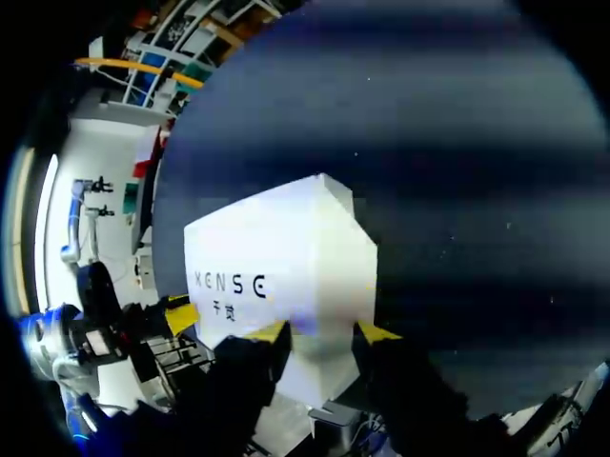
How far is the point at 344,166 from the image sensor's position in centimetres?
14.2

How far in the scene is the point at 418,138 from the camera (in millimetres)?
111

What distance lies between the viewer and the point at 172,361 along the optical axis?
1.69 m

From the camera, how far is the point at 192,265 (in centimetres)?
19.1

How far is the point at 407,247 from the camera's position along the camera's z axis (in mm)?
118

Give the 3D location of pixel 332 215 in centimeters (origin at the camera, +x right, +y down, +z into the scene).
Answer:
(0.7, -1.6, 10.9)

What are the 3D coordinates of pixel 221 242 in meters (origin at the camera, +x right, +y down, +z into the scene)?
(-0.079, -0.002, 0.148)

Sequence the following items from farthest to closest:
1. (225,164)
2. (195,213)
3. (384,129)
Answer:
(195,213)
(225,164)
(384,129)

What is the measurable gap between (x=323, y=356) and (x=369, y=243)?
75 millimetres

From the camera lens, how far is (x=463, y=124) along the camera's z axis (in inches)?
3.61

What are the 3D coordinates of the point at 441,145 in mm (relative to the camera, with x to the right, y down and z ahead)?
(82, -66, 103)

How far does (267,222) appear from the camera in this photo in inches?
4.67

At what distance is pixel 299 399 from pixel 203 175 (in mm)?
331

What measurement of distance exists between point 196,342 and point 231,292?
29.7 cm

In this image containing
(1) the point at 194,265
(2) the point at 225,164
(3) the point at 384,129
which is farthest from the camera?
(2) the point at 225,164

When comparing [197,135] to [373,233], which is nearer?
[373,233]

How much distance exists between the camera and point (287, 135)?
0.575 ft

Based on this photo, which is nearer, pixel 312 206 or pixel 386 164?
pixel 312 206

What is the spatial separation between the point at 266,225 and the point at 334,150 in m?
0.08

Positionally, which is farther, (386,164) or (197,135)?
(197,135)

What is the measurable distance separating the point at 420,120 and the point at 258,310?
17.3cm

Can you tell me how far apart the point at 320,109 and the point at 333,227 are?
0.12 m

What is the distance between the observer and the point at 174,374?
1525mm
